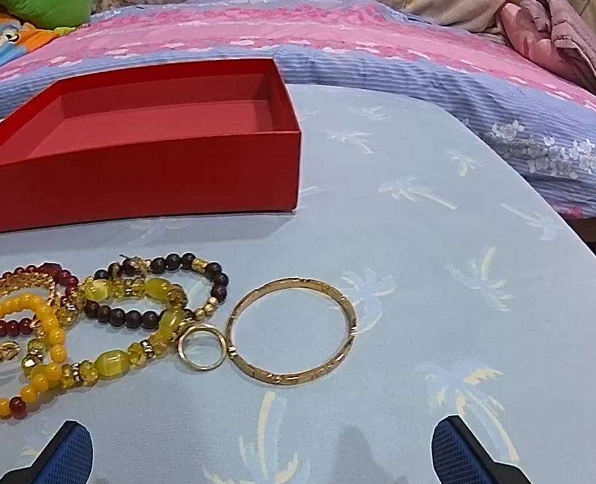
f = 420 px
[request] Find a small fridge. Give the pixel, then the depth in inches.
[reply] not in this picture
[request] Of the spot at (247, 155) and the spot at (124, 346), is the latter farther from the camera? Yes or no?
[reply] no
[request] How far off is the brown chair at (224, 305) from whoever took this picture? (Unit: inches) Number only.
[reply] not in the image
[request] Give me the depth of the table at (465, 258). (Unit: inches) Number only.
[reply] 9.1
